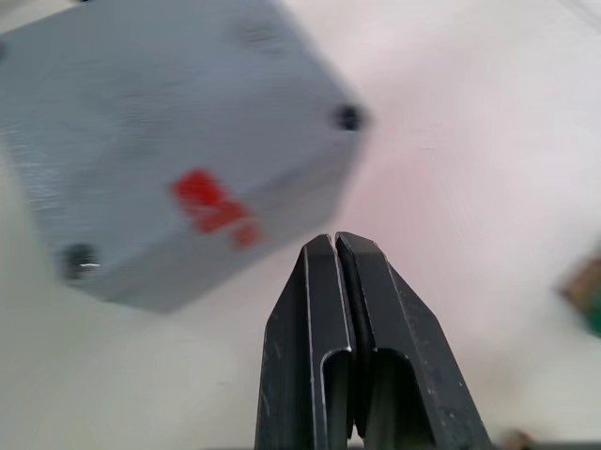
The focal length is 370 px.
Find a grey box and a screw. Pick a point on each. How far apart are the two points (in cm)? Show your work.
Grey box: pixel (130, 97), depth ≈ 9.9 cm
Screw: pixel (80, 255), depth ≈ 8.7 cm
Difference across the image ≈ 4.2 cm
Depth difference = 9.9 - 8.7 = 1.2 cm
Distance = √(difference across the image² + depth difference²) = √(4.2² + 1.2²) = 4.4 cm
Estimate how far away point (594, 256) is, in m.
0.153
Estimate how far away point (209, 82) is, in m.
0.102
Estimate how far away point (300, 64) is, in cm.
10.5
